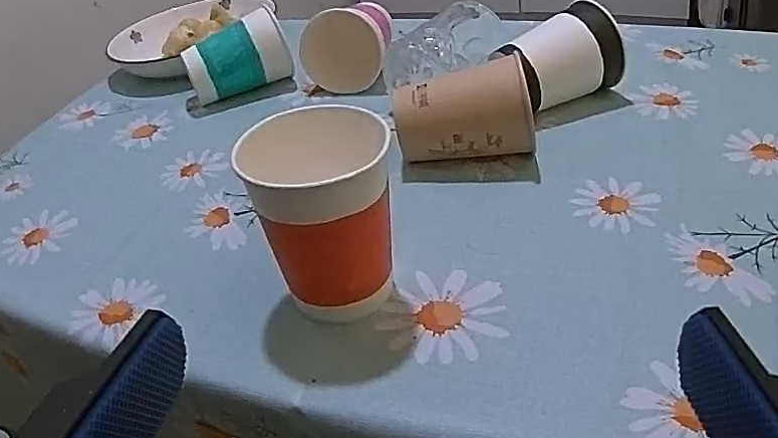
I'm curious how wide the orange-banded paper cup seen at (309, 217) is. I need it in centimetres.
5.9 centimetres
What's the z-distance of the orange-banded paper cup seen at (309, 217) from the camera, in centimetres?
26.0 centimetres
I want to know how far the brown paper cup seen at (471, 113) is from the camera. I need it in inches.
15.4 inches
